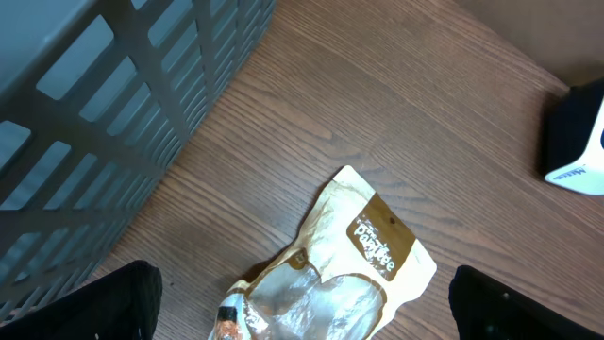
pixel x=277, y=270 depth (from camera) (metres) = 0.294
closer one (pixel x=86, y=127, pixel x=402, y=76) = pixel x=86, y=127
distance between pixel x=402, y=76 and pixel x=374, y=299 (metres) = 0.259
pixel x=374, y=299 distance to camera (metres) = 0.298
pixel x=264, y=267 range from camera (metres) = 0.310
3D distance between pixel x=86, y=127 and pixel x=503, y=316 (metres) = 0.139
